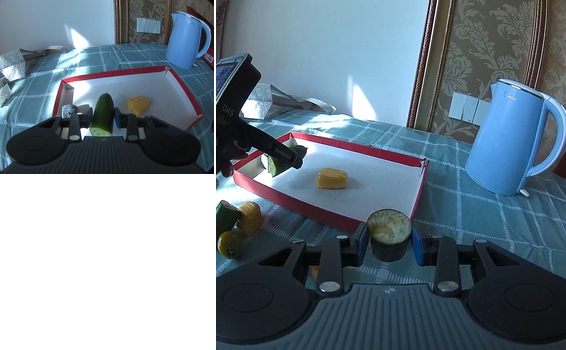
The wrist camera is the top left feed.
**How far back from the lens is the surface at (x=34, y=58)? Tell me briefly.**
That's 395mm.

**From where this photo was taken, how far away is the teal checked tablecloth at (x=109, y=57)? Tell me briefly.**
377mm, roughly.

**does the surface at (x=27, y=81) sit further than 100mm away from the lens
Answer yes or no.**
yes

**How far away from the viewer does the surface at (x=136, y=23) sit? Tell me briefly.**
Roughly 462mm.

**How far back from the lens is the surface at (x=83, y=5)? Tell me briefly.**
About 413mm from the camera.

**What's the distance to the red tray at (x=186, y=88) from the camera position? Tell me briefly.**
Somewhere near 189mm.

